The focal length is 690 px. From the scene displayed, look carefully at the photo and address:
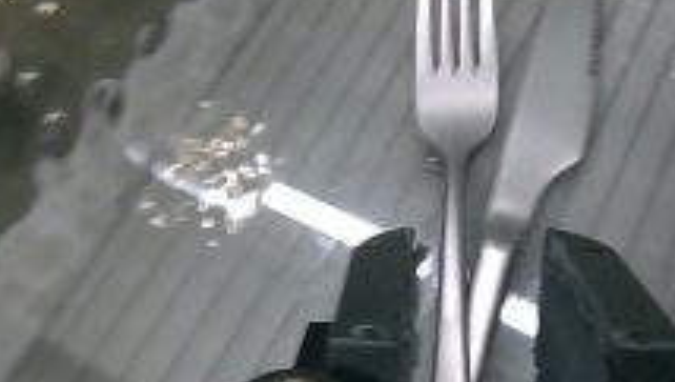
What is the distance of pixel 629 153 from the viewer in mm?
184

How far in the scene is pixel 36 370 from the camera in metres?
0.184

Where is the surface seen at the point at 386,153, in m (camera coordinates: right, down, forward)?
(0.014, -0.010, 0.195)

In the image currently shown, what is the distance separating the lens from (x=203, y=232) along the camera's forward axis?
0.632 ft

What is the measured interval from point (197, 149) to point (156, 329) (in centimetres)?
5.3

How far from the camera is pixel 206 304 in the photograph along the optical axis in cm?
18.4

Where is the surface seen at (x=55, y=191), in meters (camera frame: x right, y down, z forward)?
(-0.069, 0.000, 0.177)

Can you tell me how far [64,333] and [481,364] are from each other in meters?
0.109

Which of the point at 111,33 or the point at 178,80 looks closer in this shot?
the point at 111,33

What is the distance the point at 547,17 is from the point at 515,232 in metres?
0.071

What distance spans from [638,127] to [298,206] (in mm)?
98

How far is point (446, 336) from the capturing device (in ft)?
0.536

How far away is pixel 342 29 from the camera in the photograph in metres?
0.216

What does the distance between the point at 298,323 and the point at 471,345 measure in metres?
0.045

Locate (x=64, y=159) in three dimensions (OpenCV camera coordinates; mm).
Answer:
(-66, -7, 176)

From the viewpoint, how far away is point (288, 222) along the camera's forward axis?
7.48 inches

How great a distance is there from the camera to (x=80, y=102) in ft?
0.580

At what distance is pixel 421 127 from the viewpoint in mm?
194

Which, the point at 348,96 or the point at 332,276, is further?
the point at 348,96

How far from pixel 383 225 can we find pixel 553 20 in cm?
8.3
